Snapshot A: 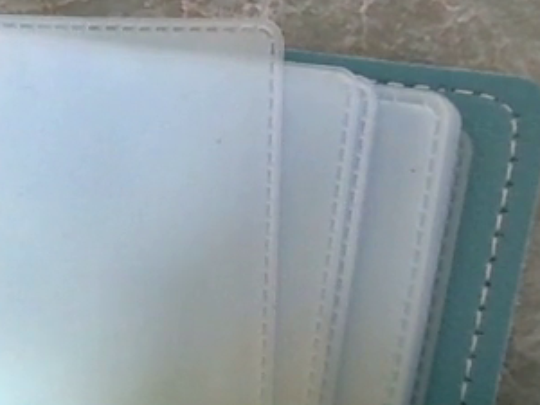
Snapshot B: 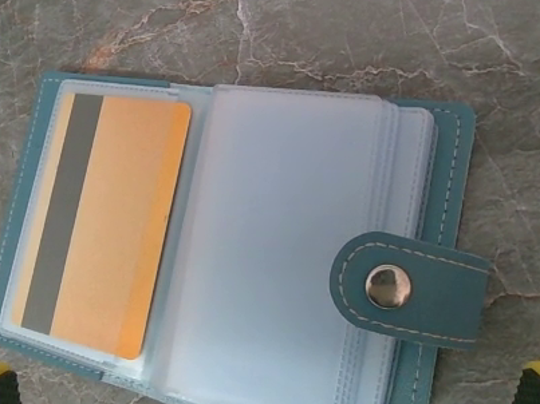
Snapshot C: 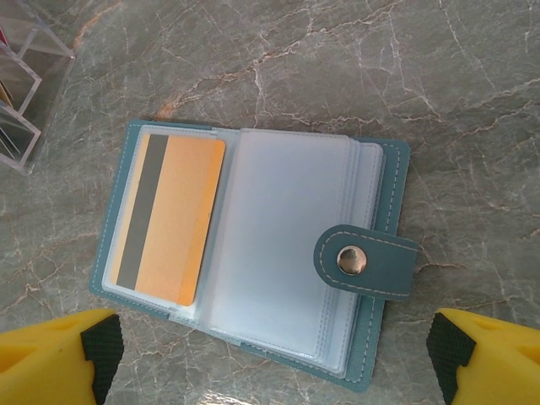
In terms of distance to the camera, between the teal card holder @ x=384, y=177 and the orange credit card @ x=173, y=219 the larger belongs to the orange credit card.
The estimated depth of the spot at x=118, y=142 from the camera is 21 cm.
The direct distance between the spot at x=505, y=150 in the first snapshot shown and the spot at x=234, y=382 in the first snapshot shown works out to 4 cm.
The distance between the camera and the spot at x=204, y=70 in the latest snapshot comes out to 19 cm.
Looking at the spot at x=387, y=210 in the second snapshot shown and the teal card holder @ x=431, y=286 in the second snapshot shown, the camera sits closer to the teal card holder @ x=431, y=286 in the second snapshot shown.
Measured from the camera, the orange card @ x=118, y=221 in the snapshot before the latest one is 17 cm away.
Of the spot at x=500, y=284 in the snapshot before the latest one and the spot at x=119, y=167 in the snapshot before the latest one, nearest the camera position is the spot at x=500, y=284 in the snapshot before the latest one.
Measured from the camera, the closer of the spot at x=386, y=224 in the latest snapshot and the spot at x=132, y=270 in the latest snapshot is the spot at x=386, y=224 in the latest snapshot.
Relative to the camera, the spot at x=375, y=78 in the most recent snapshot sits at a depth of 15 cm.
